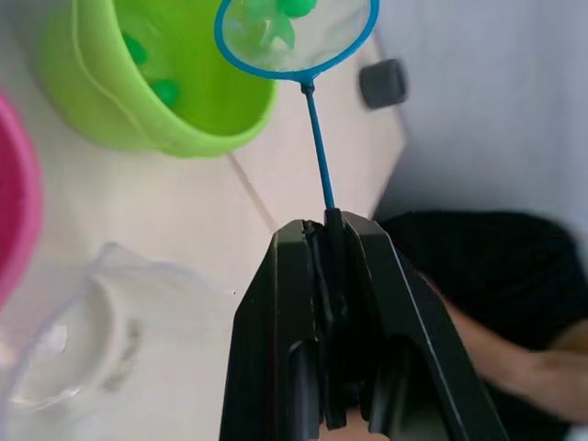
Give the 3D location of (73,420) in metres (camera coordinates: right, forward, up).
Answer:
(-0.122, 0.197, -0.112)

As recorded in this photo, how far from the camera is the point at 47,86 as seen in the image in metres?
0.190

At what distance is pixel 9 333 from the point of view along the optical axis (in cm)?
17.8

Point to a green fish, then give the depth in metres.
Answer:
(275, 30), 0.162 metres

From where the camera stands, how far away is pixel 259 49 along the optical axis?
0.536 feet

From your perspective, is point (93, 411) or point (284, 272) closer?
point (284, 272)

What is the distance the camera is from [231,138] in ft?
0.646

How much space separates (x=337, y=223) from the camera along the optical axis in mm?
82

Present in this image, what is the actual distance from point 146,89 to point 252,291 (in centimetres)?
13.1

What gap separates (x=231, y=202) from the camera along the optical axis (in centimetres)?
30.9

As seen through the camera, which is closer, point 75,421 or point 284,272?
point 284,272

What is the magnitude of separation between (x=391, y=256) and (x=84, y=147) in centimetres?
20.1

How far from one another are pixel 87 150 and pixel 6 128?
83 millimetres

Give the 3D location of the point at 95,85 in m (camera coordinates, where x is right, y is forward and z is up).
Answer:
(-0.094, 0.168, 0.062)

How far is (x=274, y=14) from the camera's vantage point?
0.535 ft

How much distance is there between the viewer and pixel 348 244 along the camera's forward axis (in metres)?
0.076

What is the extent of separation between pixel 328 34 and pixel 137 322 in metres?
0.202

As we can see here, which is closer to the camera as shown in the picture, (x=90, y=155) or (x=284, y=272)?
(x=284, y=272)
